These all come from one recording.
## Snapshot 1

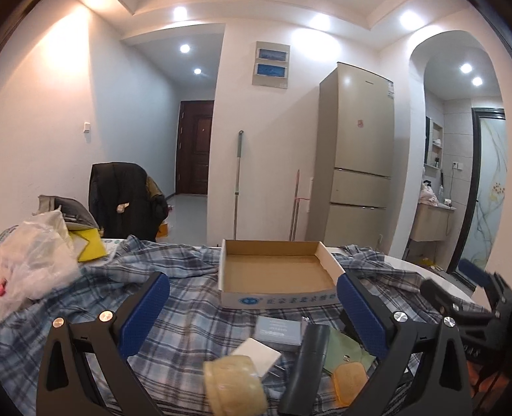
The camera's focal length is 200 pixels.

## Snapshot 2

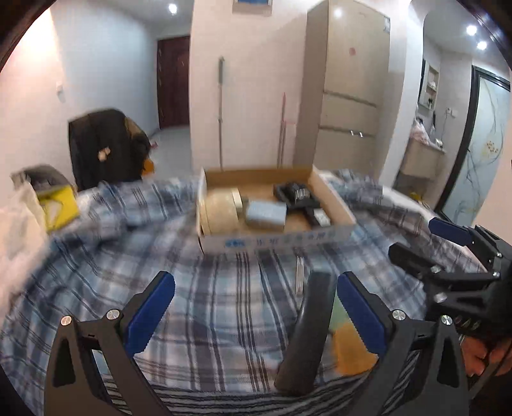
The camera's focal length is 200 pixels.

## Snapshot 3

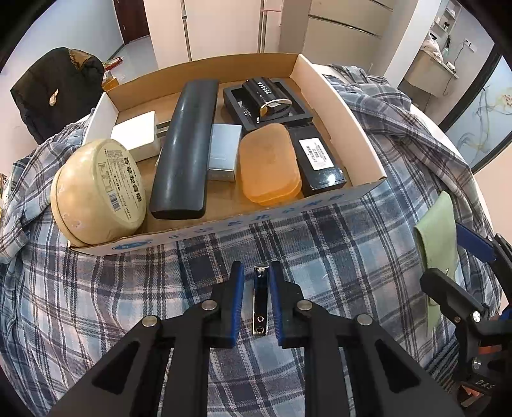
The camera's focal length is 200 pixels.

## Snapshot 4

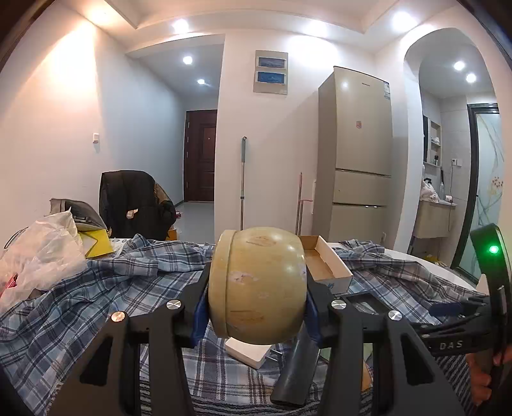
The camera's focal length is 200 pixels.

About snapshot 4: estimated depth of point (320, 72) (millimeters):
1502
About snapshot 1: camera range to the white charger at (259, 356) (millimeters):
194
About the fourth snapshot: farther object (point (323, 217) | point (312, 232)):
point (312, 232)
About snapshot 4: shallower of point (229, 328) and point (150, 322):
point (150, 322)
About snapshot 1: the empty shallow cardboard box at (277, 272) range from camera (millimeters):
416
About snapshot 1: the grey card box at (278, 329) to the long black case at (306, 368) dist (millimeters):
77
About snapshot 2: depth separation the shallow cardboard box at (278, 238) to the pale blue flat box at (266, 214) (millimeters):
46
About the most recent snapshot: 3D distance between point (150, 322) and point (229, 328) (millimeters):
38
